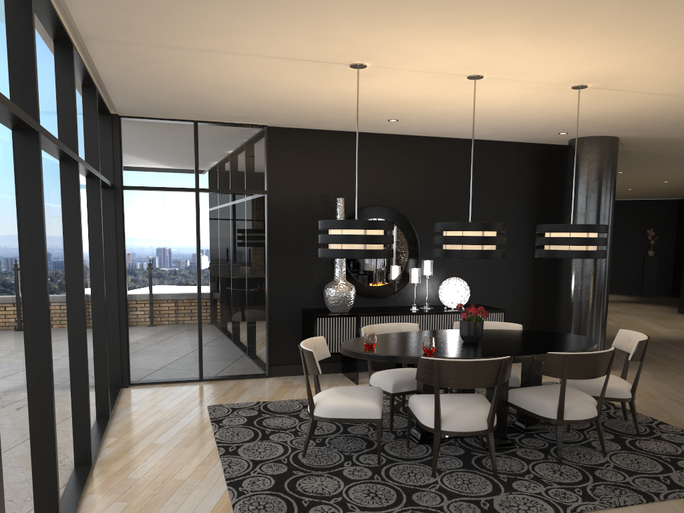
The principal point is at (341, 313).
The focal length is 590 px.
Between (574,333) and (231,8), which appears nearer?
(231,8)

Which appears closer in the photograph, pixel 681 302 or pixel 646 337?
pixel 646 337

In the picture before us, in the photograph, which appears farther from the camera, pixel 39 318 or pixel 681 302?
pixel 681 302

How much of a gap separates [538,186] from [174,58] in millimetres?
4891

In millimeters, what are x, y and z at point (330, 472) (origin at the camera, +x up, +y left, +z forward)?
(-1053, 77, 3890)

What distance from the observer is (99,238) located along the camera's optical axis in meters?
4.80

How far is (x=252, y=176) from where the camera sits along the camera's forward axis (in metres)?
6.30

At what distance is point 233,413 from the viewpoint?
16.9ft

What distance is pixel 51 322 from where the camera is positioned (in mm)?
3072

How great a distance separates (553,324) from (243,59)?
531 centimetres

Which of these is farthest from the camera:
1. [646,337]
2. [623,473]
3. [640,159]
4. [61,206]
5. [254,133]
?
[640,159]

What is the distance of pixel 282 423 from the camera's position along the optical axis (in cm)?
492

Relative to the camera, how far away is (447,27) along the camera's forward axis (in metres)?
3.31

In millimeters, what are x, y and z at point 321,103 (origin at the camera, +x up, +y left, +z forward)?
(1857, 181, 5236)

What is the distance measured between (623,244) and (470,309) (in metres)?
14.7

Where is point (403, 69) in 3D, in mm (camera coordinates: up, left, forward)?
(1712, -429, 4139)

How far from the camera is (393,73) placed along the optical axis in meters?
4.24

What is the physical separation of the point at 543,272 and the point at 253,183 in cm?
379

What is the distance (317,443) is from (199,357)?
236 centimetres

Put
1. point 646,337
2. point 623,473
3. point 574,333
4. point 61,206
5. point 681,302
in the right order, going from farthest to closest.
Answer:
point 681,302 > point 574,333 > point 646,337 > point 623,473 > point 61,206

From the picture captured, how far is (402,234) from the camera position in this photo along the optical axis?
6853 mm

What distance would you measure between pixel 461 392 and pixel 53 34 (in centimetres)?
373

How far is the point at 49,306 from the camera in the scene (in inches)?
109
